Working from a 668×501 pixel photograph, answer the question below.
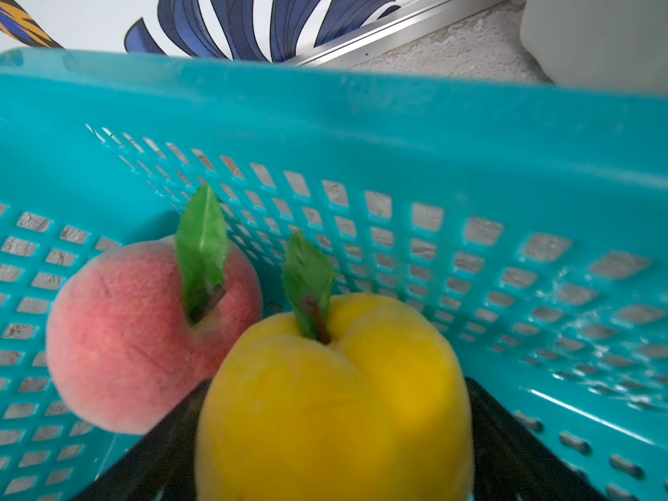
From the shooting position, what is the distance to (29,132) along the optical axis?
105mm

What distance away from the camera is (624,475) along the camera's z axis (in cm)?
9.7

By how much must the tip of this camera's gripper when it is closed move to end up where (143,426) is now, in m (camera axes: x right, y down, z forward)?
(-0.066, 0.009, 0.001)

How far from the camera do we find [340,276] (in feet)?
0.365

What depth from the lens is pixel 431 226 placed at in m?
0.064

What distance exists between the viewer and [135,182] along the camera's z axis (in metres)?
0.122

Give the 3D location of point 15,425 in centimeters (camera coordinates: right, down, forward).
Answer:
(-13.8, 7.1, 12.8)

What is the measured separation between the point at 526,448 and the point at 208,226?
0.358 ft

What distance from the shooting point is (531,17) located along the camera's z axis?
13.2 cm

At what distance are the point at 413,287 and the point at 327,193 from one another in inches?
1.70

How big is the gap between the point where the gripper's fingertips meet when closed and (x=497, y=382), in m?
0.065

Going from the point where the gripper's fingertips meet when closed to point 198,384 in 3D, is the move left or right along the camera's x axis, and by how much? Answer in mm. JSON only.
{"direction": "left", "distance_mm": 46}

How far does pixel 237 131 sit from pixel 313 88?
0.021 metres

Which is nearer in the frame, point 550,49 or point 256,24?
point 550,49

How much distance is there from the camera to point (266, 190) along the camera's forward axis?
0.079 metres

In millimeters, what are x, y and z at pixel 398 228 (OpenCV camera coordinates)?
(15, -5, 65)

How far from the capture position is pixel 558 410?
0.105 m

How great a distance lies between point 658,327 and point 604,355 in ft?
0.078

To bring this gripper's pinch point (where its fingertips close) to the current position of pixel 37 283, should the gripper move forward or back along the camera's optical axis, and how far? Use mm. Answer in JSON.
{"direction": "forward", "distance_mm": 26}

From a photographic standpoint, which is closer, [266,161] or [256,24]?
[266,161]

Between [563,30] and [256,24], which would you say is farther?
[256,24]

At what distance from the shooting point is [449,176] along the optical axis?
0.151 ft

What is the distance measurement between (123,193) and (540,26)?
211 millimetres

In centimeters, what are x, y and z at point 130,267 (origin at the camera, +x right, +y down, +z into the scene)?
(-6.9, 0.5, 9.8)

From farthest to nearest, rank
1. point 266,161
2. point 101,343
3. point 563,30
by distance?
point 563,30, point 101,343, point 266,161

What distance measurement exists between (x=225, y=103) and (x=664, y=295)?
88 mm

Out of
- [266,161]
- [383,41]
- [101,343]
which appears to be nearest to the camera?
[266,161]
